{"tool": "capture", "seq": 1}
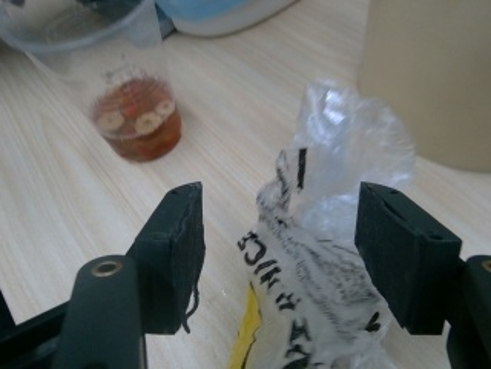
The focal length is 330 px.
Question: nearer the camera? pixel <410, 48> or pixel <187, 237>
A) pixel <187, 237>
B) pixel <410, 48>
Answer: A

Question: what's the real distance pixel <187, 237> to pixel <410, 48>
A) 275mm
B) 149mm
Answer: B

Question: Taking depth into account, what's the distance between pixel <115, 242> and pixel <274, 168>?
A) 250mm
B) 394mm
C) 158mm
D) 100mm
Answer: D

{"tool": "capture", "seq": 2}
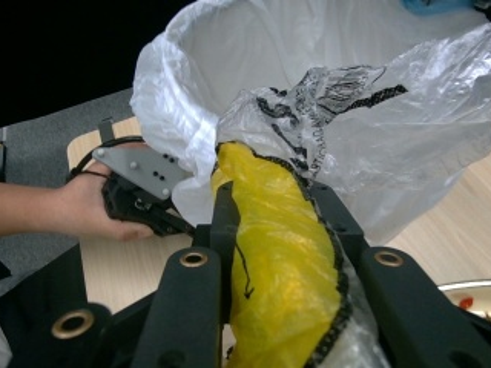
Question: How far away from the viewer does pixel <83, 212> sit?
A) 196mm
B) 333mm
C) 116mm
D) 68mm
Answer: B

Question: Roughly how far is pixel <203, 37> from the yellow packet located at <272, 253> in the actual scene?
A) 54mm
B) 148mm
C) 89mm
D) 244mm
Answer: D

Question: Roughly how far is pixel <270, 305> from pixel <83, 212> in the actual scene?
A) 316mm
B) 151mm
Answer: A

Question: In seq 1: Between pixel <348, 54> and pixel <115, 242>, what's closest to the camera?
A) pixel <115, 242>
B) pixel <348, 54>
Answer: A

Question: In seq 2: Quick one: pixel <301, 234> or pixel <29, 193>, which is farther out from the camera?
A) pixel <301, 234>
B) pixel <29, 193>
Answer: B

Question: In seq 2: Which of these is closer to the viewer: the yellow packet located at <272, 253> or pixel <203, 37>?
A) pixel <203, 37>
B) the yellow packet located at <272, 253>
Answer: B

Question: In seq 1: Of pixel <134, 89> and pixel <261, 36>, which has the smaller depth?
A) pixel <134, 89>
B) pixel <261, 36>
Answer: A

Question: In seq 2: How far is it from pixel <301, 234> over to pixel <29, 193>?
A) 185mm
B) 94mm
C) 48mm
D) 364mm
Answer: D

